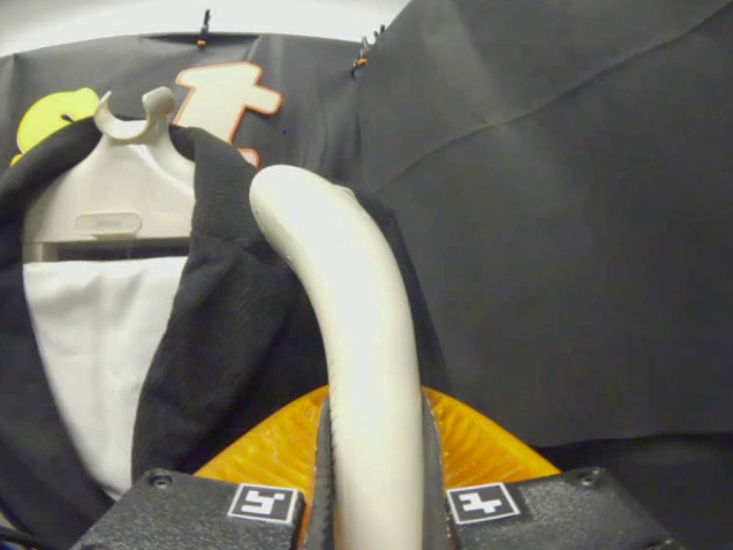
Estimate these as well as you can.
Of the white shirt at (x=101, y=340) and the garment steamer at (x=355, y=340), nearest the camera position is the garment steamer.
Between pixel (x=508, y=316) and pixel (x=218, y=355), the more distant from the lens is pixel (x=508, y=316).
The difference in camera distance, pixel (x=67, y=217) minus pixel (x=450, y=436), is 0.08 m.
